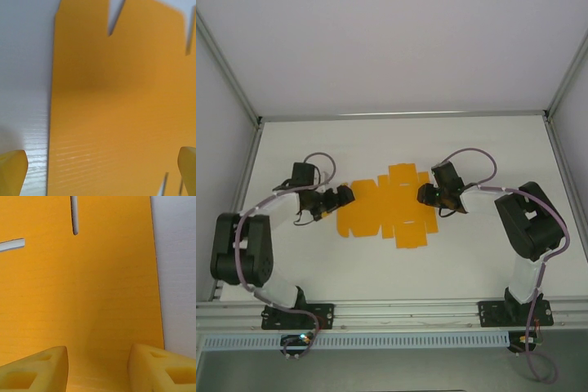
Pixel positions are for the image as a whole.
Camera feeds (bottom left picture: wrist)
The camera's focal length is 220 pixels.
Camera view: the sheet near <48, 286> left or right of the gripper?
left

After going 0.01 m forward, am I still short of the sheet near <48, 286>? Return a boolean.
true

